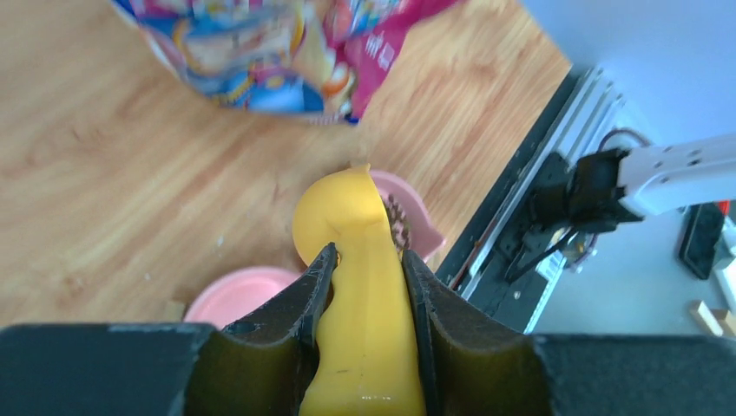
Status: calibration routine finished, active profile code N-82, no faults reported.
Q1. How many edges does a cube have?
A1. A cube has 12 edges.

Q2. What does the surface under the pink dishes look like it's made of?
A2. The surface looks like light brown wood.

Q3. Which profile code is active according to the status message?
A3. The active profile code is N-82.

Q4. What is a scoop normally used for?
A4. A scoop is normally used for picking up and moving loose material, such as grains or powder.

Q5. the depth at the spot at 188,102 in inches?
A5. The spot at 188,102 has a depth from the camera of 15.0 inches.

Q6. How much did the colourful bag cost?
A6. The photo can't show what the bag cost.

